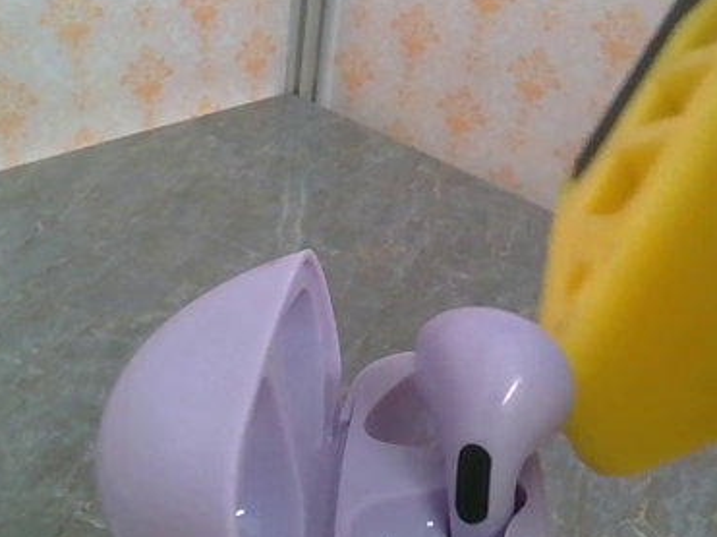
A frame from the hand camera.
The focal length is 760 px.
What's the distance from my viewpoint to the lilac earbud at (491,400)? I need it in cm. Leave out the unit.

6.3

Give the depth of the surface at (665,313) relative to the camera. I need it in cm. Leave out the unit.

7.7

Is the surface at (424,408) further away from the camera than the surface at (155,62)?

no

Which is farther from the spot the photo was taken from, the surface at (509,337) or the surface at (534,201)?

surface at (534,201)

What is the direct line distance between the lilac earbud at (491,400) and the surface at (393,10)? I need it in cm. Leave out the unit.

79.8

